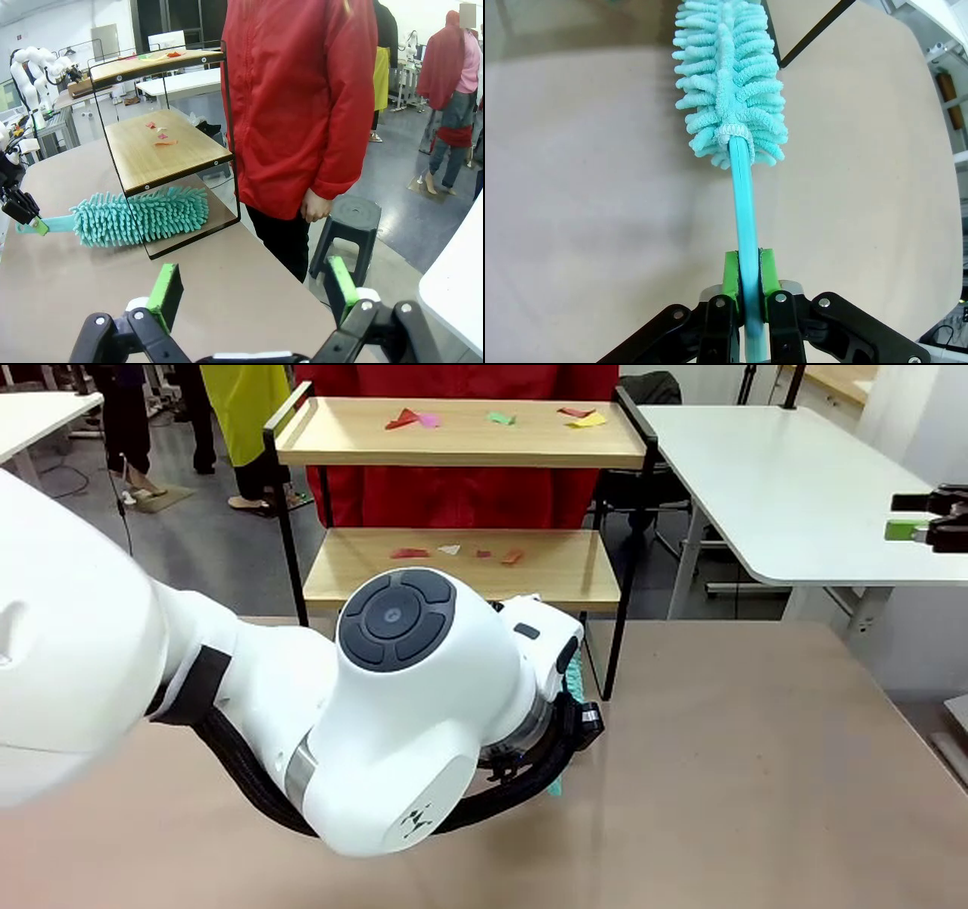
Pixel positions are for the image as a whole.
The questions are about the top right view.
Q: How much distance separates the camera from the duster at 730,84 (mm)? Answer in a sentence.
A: From the viewpoint of this photo, the duster at 730,84 is 142 millimetres away.
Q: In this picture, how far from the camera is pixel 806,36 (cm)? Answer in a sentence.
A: The depth of pixel 806,36 is 22.8 centimetres.
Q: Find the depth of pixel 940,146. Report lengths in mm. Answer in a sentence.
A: Along the camera's viewing axis, pixel 940,146 is 400 millimetres out.
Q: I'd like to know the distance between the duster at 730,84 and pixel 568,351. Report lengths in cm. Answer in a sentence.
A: The estimated distance from pixel 568,351 to the duster at 730,84 is 24.5 centimetres.
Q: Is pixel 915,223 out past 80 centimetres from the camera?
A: No
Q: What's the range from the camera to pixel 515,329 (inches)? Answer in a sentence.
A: The camera sees pixel 515,329 at a depth of 6.4 inches.
